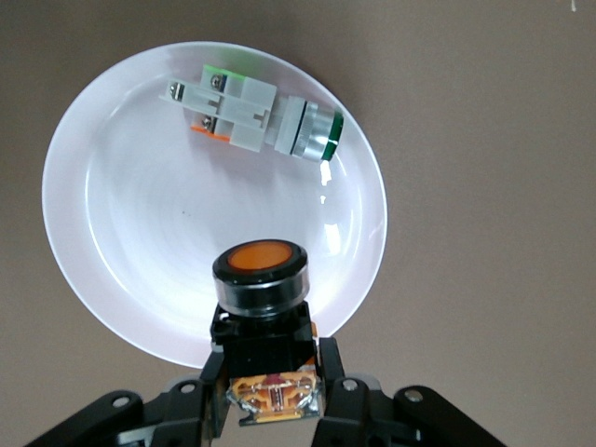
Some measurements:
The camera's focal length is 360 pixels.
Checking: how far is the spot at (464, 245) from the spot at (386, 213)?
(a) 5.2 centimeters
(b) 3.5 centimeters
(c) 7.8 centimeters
a
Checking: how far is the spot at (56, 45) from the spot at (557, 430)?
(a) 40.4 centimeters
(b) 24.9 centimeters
a
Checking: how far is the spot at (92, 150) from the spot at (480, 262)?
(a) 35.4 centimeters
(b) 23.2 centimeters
b
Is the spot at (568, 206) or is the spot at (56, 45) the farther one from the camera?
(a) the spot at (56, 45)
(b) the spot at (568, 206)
b
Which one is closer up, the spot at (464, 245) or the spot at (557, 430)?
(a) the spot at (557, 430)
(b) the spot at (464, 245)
b
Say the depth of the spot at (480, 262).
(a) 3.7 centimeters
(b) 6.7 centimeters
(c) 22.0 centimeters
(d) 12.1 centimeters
c
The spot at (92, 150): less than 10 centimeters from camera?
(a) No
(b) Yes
a
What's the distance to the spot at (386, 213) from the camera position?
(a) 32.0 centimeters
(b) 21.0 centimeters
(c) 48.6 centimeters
b
